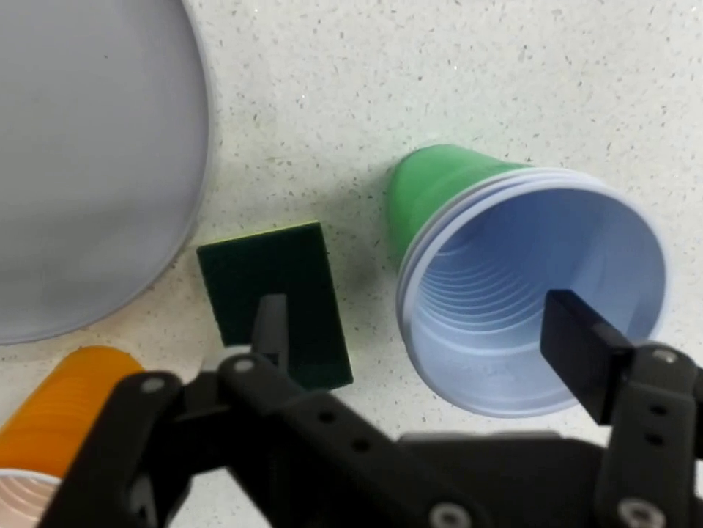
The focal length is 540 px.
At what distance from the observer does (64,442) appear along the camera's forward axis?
9.62 inches

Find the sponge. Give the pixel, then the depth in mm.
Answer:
(303,283), 304 mm

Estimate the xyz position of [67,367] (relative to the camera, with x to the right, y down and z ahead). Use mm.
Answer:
(-169, 62, 310)

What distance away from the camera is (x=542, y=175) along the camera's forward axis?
180 mm

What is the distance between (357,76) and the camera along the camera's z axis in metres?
0.28

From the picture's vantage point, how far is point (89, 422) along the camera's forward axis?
0.862 ft

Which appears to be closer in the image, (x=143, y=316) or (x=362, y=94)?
(x=362, y=94)

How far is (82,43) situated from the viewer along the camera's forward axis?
0.825ft

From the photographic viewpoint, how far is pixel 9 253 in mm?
290

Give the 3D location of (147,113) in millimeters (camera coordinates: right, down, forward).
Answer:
(-104, -77, 268)

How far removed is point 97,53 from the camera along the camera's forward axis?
0.25 metres

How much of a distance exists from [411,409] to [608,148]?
0.665 feet

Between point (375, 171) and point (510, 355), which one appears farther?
point (375, 171)

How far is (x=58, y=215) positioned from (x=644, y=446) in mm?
291

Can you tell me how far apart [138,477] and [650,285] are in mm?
180

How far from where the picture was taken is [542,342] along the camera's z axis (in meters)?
0.17

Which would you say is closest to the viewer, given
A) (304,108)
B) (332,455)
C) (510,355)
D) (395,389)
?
(332,455)

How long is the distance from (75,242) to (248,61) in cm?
13.8

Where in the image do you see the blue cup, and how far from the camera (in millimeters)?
(501, 293), 257 millimeters
